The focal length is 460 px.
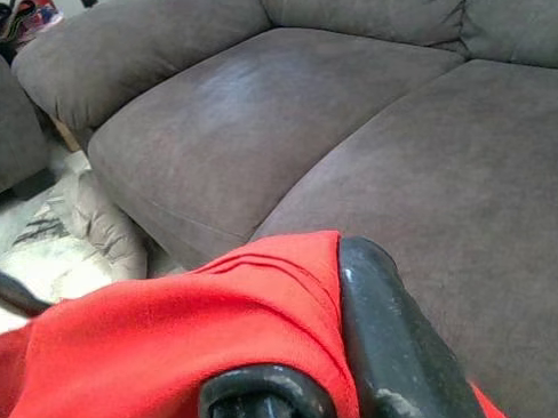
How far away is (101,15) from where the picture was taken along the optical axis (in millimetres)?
943

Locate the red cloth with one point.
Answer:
(151, 350)

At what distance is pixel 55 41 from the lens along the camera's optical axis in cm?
90.0

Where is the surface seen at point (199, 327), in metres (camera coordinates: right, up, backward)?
(-0.013, -0.019, -0.072)

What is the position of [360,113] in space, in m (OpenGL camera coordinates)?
(0.117, 0.138, -0.677)

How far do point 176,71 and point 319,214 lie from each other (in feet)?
1.90

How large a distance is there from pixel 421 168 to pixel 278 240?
0.48 meters

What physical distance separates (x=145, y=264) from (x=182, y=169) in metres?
0.48

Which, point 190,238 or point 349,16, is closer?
point 190,238

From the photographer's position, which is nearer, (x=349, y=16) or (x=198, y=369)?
(x=198, y=369)

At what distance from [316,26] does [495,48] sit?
0.37 meters

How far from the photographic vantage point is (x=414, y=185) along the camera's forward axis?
51.4 centimetres

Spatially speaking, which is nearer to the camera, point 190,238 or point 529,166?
point 529,166

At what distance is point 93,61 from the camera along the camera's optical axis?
0.89 m

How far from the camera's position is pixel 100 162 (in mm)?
911

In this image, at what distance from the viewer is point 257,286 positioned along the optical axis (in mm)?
68

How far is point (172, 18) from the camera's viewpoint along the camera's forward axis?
96.8 cm

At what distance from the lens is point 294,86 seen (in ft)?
2.50
